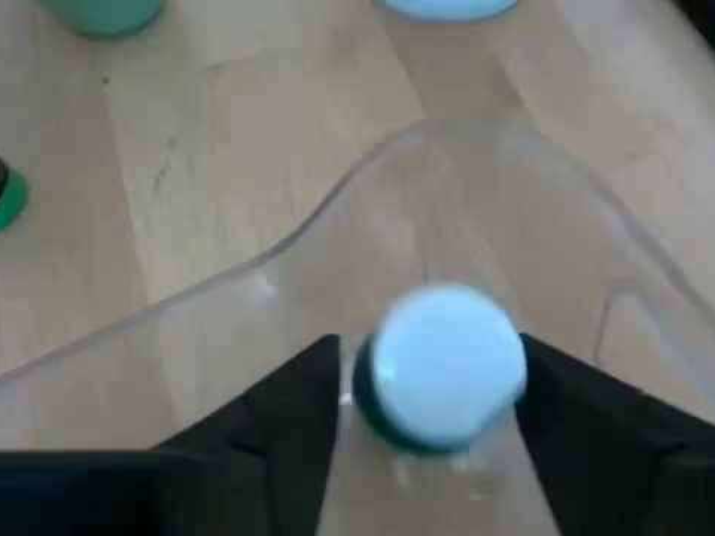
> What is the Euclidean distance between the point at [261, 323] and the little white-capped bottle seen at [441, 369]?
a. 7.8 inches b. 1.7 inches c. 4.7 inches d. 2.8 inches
c
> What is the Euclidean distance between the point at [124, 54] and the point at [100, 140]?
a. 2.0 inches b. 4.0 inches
a
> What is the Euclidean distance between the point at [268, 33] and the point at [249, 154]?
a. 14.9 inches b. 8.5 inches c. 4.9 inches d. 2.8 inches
d
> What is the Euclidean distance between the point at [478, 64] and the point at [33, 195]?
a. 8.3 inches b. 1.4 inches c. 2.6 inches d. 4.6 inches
a
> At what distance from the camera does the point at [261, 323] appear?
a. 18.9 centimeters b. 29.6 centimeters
a
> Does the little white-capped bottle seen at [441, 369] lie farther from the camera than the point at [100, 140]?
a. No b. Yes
a
